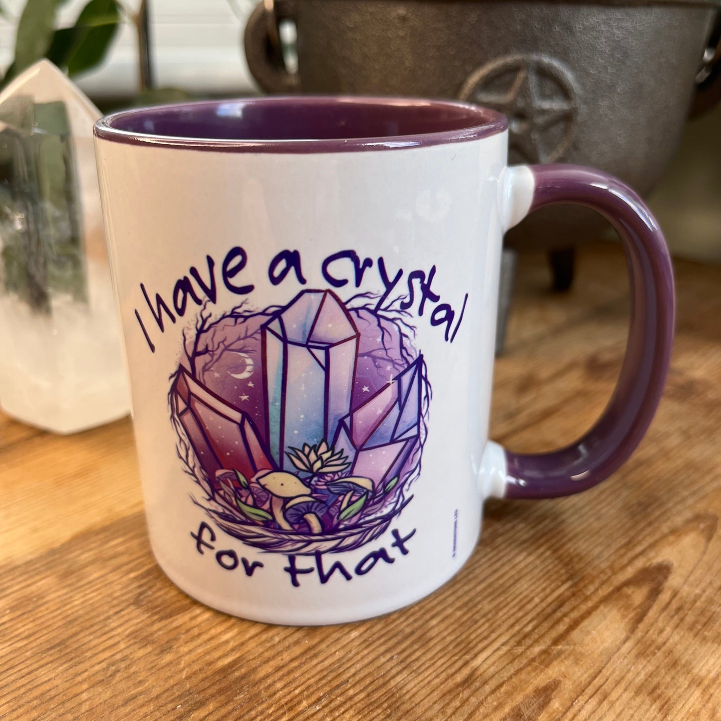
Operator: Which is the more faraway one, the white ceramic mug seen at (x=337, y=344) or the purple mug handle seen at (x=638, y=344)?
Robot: the purple mug handle
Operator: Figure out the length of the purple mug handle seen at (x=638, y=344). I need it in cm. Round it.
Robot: 7 centimetres
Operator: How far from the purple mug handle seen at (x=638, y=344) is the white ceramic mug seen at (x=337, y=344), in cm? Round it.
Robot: 7 centimetres
